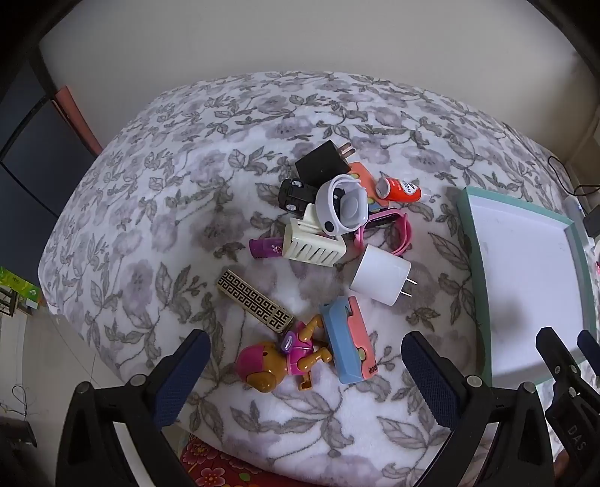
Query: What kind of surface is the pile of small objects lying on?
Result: They are lying on a pale cloth with a grey floral and leaf pattern.
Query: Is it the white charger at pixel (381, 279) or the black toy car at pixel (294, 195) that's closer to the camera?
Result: The white charger.
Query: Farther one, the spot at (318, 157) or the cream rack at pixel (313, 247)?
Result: The spot at (318, 157).
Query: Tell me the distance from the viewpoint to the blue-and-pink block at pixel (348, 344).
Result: 15.9 centimetres.
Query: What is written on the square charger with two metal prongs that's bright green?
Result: That charger is white, not green.
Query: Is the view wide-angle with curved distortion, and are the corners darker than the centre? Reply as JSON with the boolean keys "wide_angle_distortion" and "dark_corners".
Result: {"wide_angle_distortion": true, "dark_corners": true}
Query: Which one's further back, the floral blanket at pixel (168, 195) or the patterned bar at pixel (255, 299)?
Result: The floral blanket.
